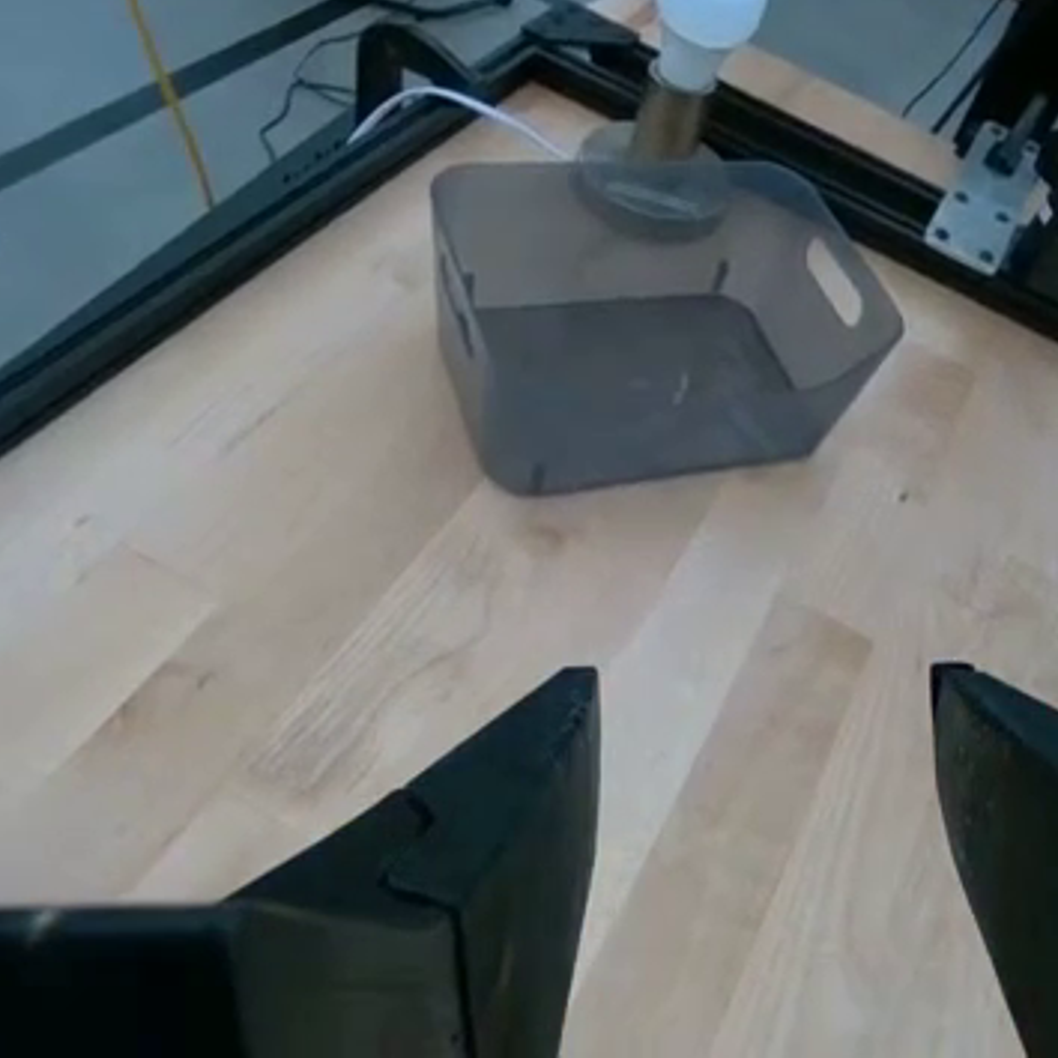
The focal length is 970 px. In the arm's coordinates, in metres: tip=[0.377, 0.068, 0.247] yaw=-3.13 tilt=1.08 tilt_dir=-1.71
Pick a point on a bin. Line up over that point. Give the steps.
Bin: pixel (641, 324)
Spot straight below the gripper: below the picture
Gap right in the picture ≈ 0.032 m
Gap up in the picture ≈ 0.367 m
Picture right, in the arm's axes = (cos(yaw), sin(yaw)) = (cos(-3.13), sin(-3.13)) = (-1.000, -0.012)
Picture up, in the arm's axes = (-sin(yaw), cos(yaw)) = (0.012, -1.000)
Move = gap right × picture right + gap up × picture up = 0.032 × (-1.000, -0.012) + 0.367 × (0.012, -1.000) = (-0.028, -0.367) m
Goal = tip + move = (0.377, 0.068) + (-0.028, -0.367) = (0.349, -0.299) m
Length of the move = √((-0.028)² + (-0.367)²) = 0.368 m
Lined up before the move (within 0.02 m)? 0.368 ≥ 0.02, so no
